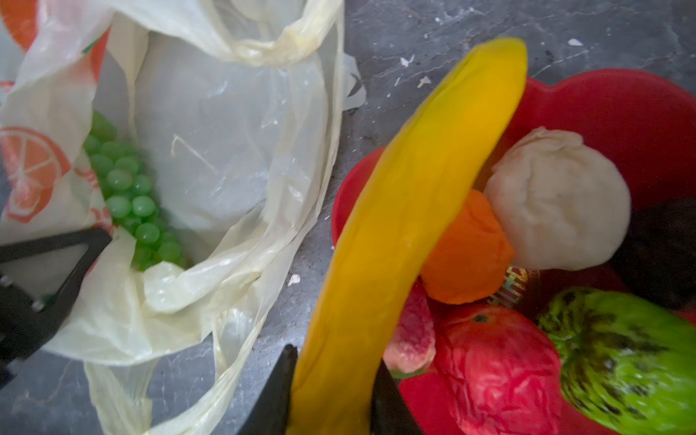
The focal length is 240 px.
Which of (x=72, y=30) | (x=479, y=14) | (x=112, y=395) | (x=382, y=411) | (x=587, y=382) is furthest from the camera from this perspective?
(x=479, y=14)

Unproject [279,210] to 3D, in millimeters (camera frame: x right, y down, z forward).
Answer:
(-40, -5, 184)

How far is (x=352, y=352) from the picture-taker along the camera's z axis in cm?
6.6

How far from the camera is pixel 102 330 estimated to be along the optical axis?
0.554 ft

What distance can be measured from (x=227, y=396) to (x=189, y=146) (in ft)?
0.721

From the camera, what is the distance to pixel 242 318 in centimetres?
18.6

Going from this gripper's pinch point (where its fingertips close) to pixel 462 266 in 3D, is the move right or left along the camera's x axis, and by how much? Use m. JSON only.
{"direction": "right", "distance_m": 0.074}

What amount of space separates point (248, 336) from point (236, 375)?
0.024 meters

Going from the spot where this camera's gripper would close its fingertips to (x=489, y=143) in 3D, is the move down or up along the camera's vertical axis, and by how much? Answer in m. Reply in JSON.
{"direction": "up", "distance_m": 0.071}

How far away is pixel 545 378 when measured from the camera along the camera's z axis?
0.124 metres

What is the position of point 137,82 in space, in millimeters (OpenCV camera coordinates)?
(-223, -145, 278)

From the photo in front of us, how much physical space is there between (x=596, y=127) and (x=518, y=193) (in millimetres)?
71

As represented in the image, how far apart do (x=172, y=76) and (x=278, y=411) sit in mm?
324

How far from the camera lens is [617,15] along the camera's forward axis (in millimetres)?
184

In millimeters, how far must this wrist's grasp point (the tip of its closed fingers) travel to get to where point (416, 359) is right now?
73

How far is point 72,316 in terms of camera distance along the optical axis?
0.171 metres

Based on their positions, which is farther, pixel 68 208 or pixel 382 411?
pixel 68 208

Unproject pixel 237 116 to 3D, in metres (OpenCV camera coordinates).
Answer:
(-0.096, -0.096, 0.247)

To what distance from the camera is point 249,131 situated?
0.243 m

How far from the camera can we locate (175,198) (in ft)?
0.840

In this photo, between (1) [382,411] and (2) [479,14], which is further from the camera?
(2) [479,14]

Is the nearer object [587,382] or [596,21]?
[587,382]

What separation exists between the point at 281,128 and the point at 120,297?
7.07 inches

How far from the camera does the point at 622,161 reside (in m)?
0.155

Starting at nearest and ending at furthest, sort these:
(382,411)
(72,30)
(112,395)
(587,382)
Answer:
(382,411) < (587,382) < (72,30) < (112,395)

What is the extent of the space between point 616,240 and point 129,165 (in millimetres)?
369

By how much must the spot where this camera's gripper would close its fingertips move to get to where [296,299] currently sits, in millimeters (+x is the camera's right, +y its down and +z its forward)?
(-32, 19, 128)
